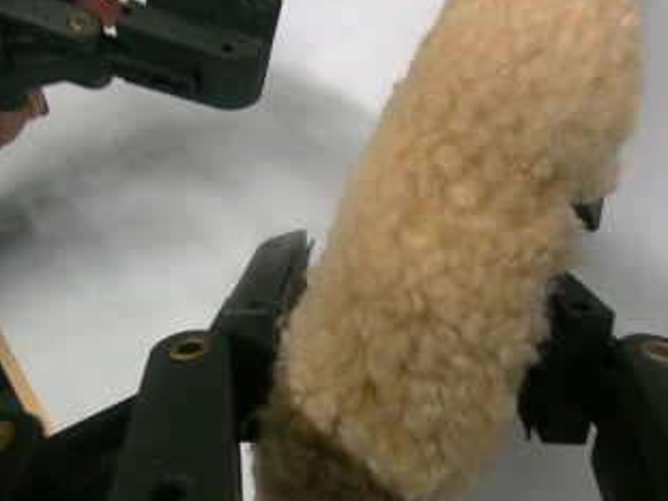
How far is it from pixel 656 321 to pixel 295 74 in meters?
0.201

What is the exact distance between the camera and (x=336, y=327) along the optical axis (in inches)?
2.78

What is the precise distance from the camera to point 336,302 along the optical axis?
7.1cm

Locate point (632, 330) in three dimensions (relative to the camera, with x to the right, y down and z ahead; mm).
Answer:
(101, 27, 153)

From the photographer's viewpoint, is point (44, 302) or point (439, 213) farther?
point (44, 302)

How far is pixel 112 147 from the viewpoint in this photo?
0.853 feet

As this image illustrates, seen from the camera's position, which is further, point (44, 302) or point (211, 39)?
point (44, 302)

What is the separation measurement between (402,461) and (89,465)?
44mm

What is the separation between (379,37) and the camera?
0.816ft

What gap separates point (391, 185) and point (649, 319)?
0.133 m

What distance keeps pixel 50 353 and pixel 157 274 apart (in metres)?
0.057

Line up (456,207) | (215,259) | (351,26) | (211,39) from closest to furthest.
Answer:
(456,207), (211,39), (215,259), (351,26)

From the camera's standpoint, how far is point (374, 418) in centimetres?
6.8

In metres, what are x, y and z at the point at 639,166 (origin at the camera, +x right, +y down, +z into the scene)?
(0.120, -0.033, 0.179)

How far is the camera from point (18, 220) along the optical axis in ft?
0.824

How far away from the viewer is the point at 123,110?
272mm

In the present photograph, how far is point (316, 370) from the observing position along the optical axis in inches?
2.80

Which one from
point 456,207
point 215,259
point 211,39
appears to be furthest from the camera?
point 215,259

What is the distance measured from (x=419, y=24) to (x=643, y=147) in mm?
128

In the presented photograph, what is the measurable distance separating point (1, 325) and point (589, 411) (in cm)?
24.5

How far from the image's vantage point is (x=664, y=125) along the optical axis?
7.24 inches

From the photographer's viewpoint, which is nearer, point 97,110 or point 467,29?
point 467,29

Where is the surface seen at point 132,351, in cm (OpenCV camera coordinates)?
(-8.4, 4.2, 19.8)
